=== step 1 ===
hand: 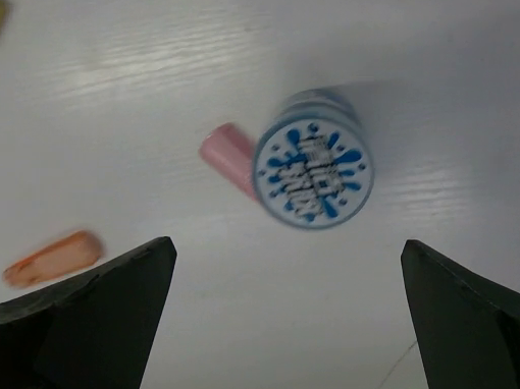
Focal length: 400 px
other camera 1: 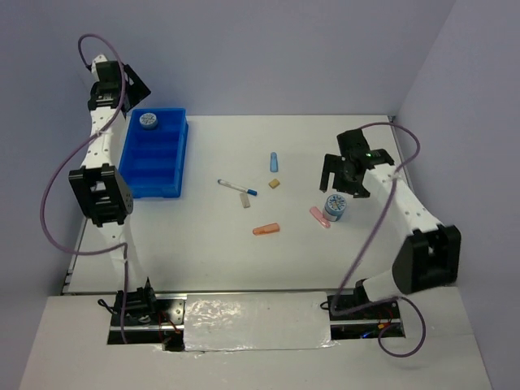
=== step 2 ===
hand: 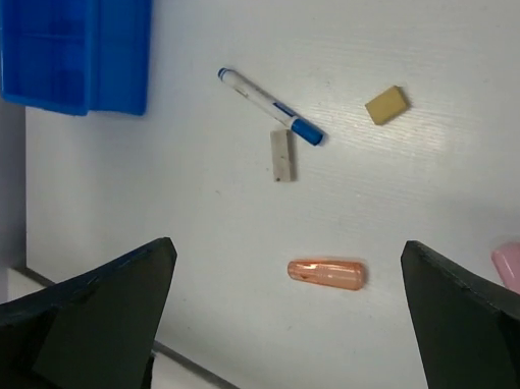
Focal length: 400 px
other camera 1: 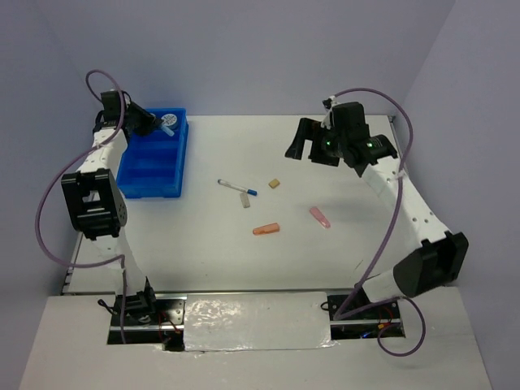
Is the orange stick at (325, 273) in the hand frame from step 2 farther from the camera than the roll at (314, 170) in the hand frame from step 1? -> Yes.
